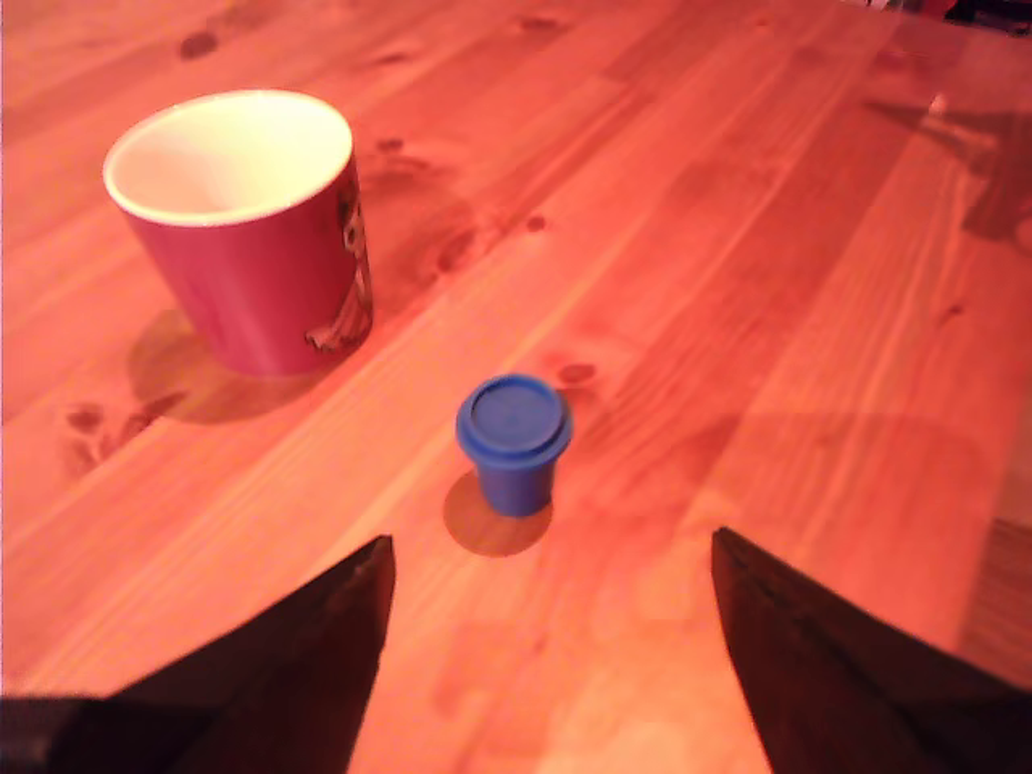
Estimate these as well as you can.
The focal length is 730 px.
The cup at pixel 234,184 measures 7.1cm across.
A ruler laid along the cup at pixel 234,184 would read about 10.6cm.
